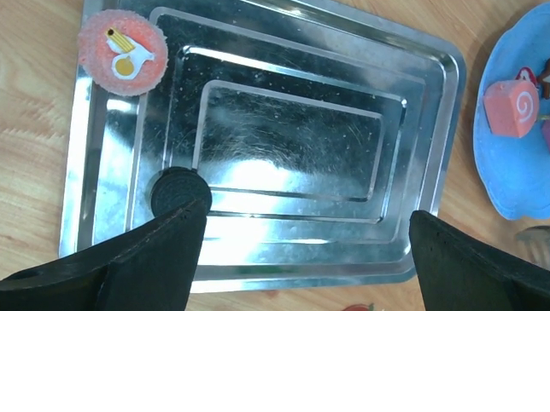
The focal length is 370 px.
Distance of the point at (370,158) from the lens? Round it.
approximately 36 cm

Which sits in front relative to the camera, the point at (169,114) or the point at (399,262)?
the point at (169,114)

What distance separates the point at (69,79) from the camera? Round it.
approximately 27 cm

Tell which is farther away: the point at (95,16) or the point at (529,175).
the point at (529,175)

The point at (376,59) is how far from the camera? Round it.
approximately 35 cm

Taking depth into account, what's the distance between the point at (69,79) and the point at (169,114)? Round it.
approximately 7 cm

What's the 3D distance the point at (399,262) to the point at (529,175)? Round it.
approximately 22 cm

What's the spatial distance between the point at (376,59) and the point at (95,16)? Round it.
approximately 23 cm

